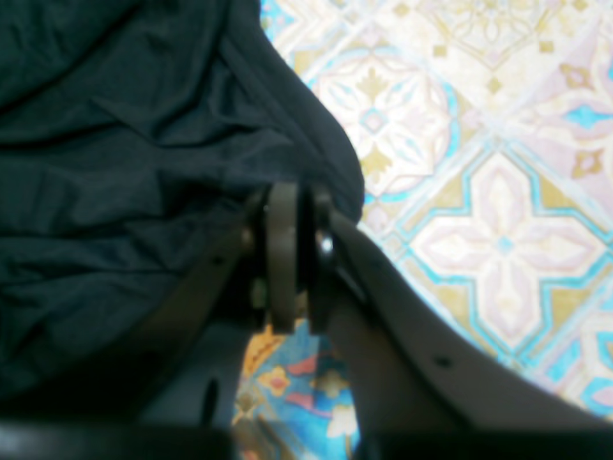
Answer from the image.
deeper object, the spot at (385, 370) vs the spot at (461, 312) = spot at (461, 312)
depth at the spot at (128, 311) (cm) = 15.0
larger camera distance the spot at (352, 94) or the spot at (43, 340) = spot at (352, 94)
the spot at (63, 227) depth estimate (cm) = 15.4
